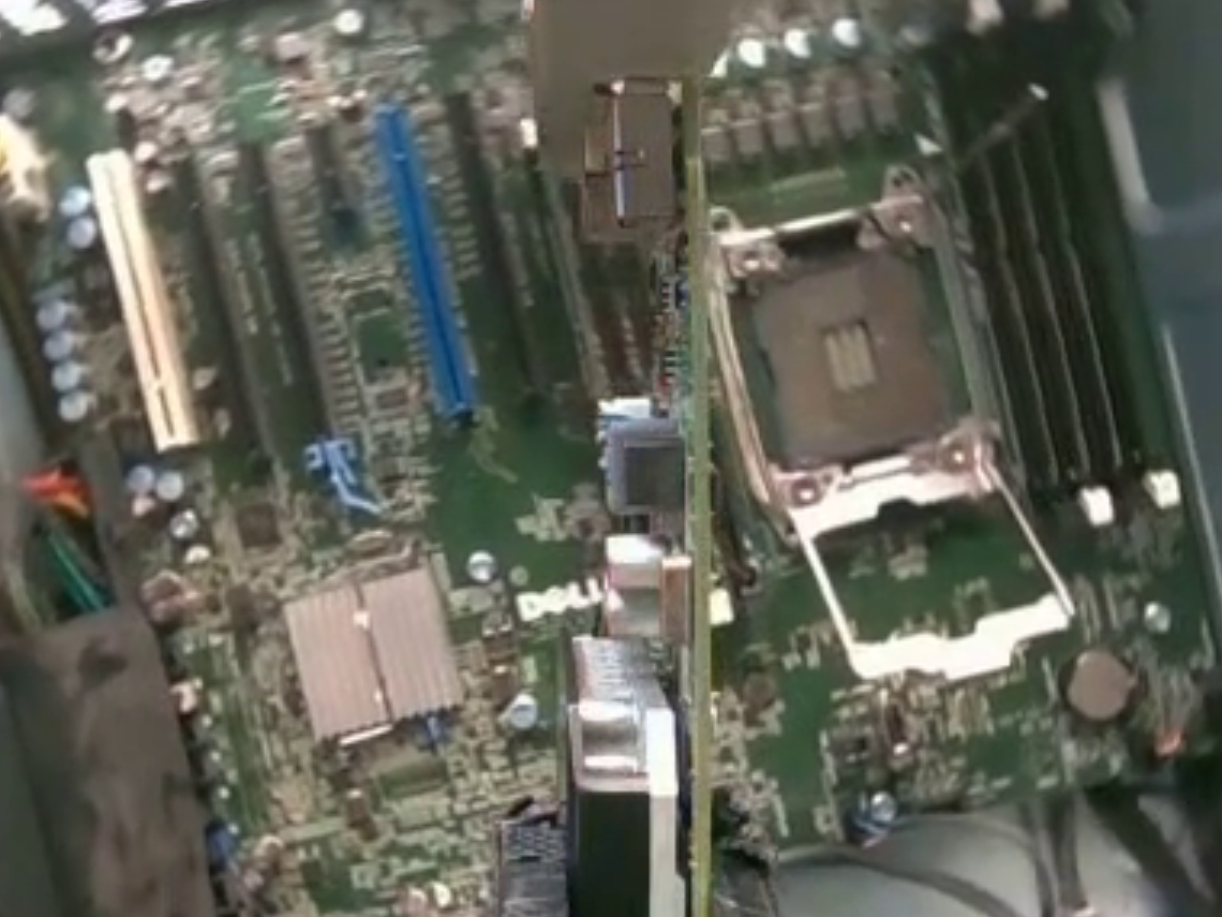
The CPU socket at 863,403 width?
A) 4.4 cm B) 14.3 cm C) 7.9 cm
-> C
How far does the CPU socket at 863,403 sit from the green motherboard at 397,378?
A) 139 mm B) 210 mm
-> A
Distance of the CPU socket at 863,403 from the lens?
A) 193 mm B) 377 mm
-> B
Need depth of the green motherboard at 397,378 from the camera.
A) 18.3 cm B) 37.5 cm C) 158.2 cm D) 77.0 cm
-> B
